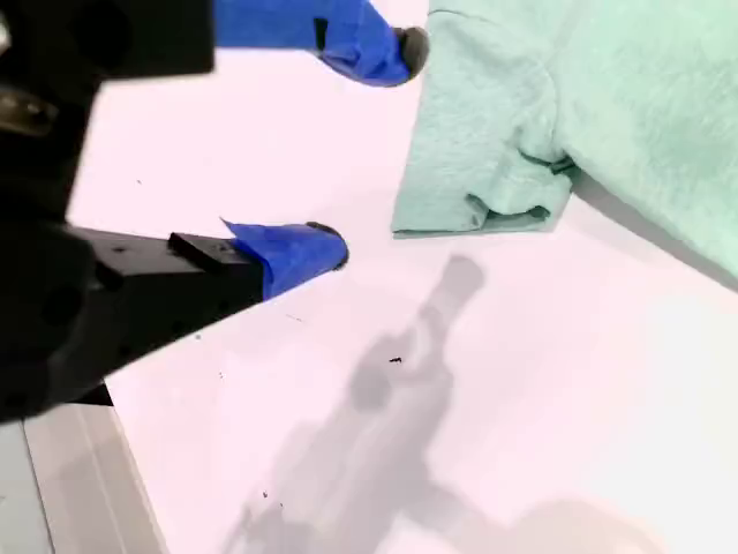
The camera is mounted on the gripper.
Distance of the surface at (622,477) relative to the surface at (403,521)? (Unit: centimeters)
About 6.9 cm.
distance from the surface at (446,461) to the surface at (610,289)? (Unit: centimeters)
About 7.0 cm.
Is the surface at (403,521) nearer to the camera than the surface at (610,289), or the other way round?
The surface at (610,289).
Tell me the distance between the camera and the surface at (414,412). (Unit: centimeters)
About 14.9 cm.
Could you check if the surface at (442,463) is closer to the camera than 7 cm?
No.
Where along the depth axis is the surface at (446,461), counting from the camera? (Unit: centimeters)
About 14.0 cm.
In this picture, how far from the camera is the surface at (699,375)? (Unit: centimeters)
About 10.6 cm.
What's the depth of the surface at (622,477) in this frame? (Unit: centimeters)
About 11.2 cm.
